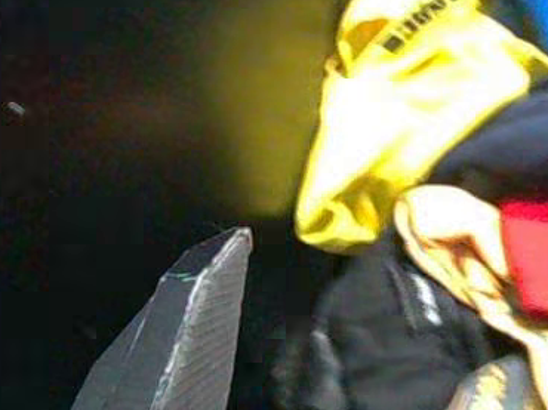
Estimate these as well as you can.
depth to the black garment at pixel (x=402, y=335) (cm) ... 25.2
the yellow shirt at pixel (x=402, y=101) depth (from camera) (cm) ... 35.6
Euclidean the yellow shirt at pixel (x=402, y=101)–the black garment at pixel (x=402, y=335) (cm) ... 15.8
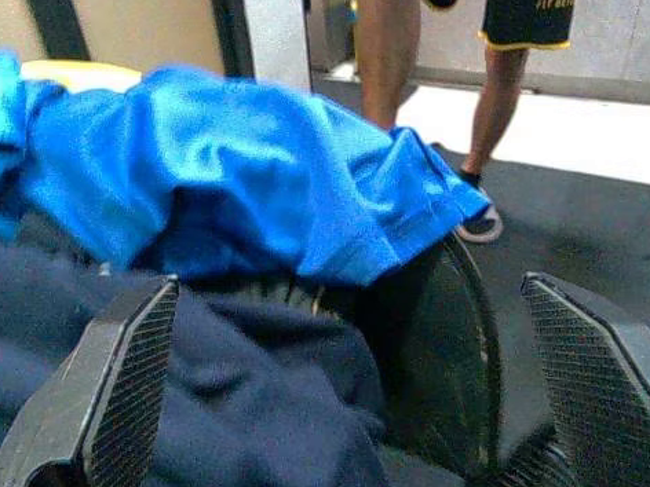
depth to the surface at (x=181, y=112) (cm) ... 26.6
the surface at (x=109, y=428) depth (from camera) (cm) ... 7.2
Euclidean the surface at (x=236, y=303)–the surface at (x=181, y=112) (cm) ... 9.9
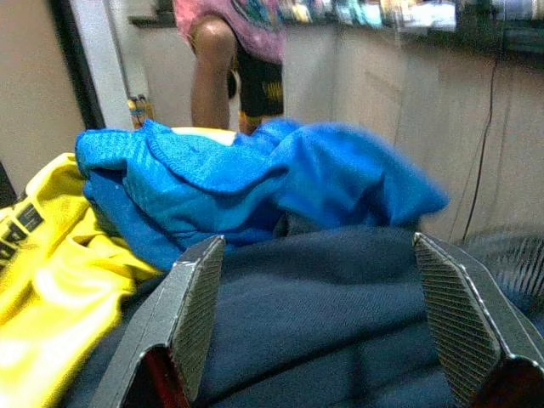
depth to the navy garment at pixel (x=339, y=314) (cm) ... 16.0
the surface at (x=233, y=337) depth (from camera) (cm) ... 15.5
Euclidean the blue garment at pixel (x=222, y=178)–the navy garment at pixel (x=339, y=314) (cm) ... 10.3
